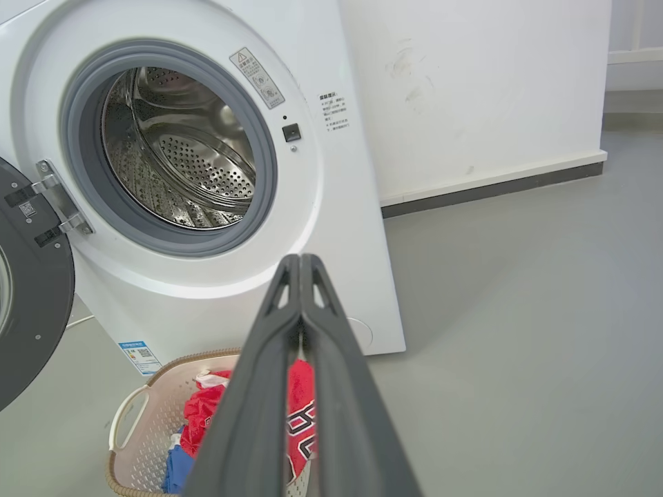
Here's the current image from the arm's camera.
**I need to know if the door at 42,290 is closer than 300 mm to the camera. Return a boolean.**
False

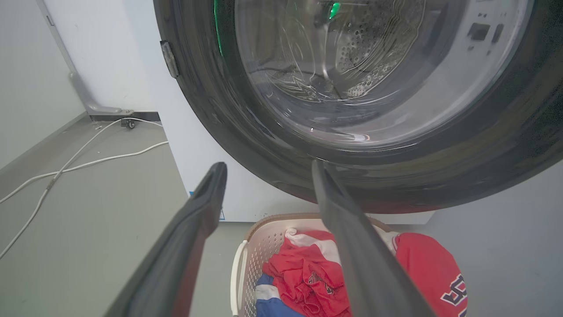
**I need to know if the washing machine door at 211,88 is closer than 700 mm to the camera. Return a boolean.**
True

